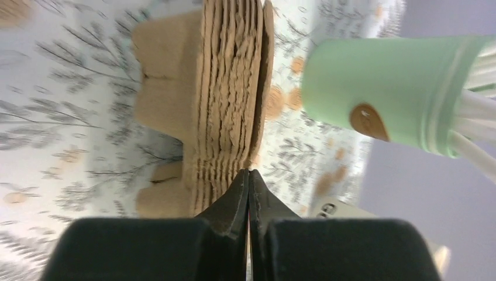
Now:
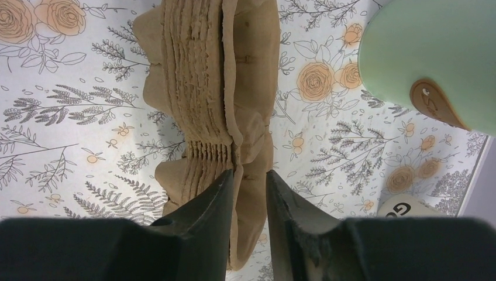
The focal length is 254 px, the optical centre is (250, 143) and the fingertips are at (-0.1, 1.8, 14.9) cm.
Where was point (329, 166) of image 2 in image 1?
[276, 178]
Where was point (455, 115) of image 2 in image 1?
[385, 131]
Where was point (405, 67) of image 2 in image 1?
[347, 93]
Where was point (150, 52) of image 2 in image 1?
[153, 64]
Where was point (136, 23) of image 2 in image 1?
[139, 30]
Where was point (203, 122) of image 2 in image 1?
[230, 139]
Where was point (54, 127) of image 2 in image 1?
out of view
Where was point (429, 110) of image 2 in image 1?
[365, 128]
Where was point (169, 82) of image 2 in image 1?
[202, 97]
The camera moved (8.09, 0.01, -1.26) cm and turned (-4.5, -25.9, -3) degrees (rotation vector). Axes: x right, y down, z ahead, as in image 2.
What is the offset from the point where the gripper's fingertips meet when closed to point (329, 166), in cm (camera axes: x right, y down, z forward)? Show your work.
In image 1: (276, 178)
Lens distortion: small
Corrected for the turn = (276, 178) rotated by (4.5, 25.9, 3) degrees = (404, 167)
Shift in x = 404 - 329 = 75 px
Pixels from centre = 404 - 250 = 154 px
Depth = (focal length * move right - pixels from centre * move ahead) / shift = (254 * 8.09 - 154 * (-1.26)) / 75 = (2054.86 - (-194.04)) / 75 = 2248.9 / 75 = 30.0 cm
Right of the camera = (x - centre x) * depth / focal length = (329 - 250) * 30.0 / 254 = 9.3 cm
Down from the camera = (y - centre y) * depth / focal length = (166 - 143) * 30.0 / 254 = 2.7 cm
From the fingertips = (right, down, depth) - fingertips = (9.3, 2.7, 30.0) - (-0.1, 1.8, 14.9) = (9.4, 0.9, 15.1) cm
Between the fingers? no
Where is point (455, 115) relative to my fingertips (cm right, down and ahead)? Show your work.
In image 1: (385, 131)
Lens distortion: small
Corrected for the turn = (385, 131) rotated by (4.5, 25.9, 3) degrees = (602, 114)
Shift in x = 602 - 455 = 147 px
Pixels from centre = 602 - 250 = 352 px
Depth = (focal length * move right - pixels from centre * move ahead) / shift = (254 * 8.09 - 352 * (-1.26)) / 147 = (2054.86 - (-443.52)) / 147 = 2498.38 / 147 = 17.0 cm
Right of the camera ~ 13.9 cm
Down from the camera ~ -1.9 cm
From the fingertips = (right, down, depth) - fingertips = (13.9, -1.9, 17.0) - (-0.1, 1.8, 14.9) = (14.0, -3.7, 2.1) cm
Between the fingers? no
